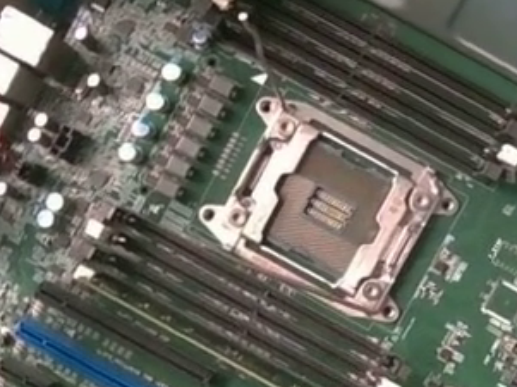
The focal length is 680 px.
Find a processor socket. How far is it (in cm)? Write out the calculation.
Position in the image: (330, 208)
Edges: (245, 167), (410, 253)
Apparent span = √((410 − 245)² + (253 − 167)²) = 186 px
True span ≈ 8.5 cm
Distance = focal length × true span / apparent span = 680 × 8.5 / 186 = 31.1 cm
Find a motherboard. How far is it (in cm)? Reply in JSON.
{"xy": [265, 269], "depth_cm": 30.5}
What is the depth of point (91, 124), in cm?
31.5
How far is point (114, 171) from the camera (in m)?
0.32
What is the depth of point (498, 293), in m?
0.31
